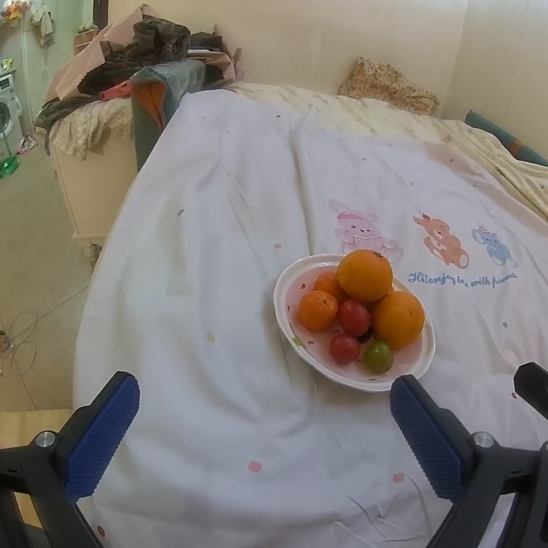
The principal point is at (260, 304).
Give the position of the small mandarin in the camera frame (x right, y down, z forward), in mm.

(56, 20, 305)

